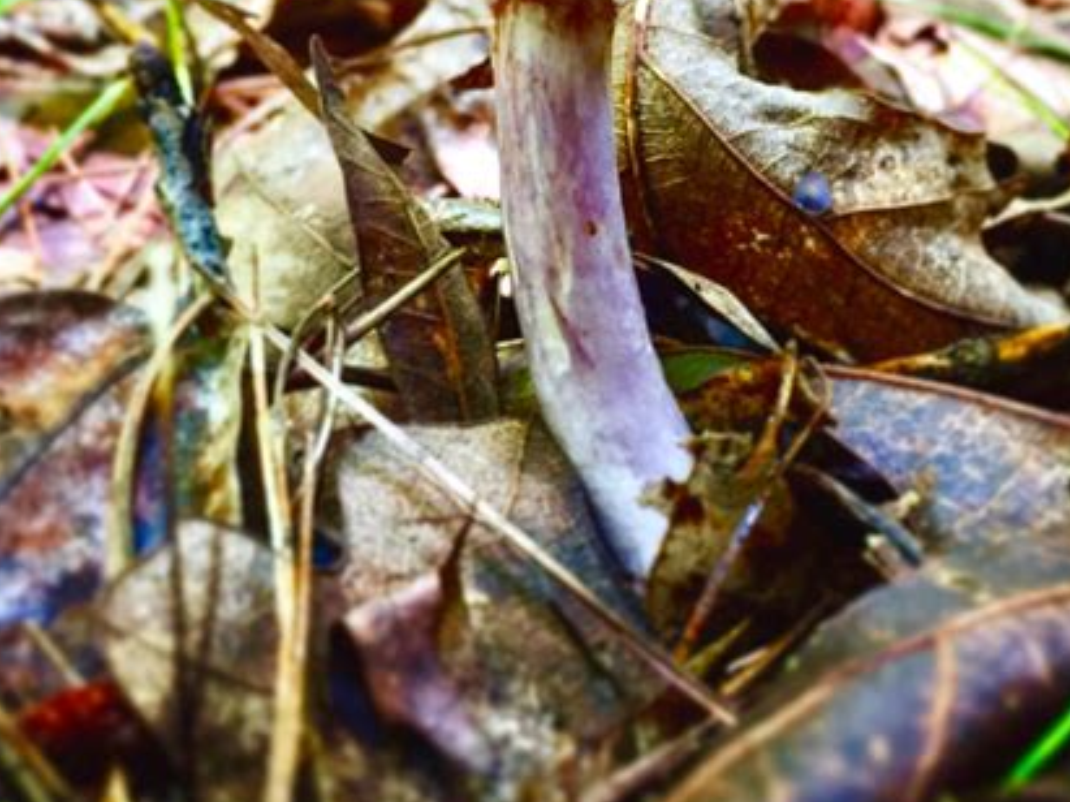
Query: How far does the mushroom stem at pixel (579, 246) sit from the decaying leaf at pixel (805, 196)?
Result: They're about 32 mm apart.
